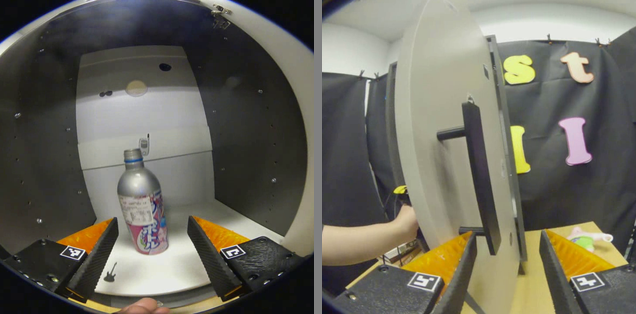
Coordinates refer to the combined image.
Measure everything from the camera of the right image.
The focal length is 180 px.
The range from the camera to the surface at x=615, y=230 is 73.6 cm.
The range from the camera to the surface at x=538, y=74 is 92.7 cm.
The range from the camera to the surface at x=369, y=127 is 88.8 cm.
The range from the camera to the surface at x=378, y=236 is 27.6 cm.
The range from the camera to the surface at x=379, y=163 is 88.1 cm.
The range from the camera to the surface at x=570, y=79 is 86.5 cm.
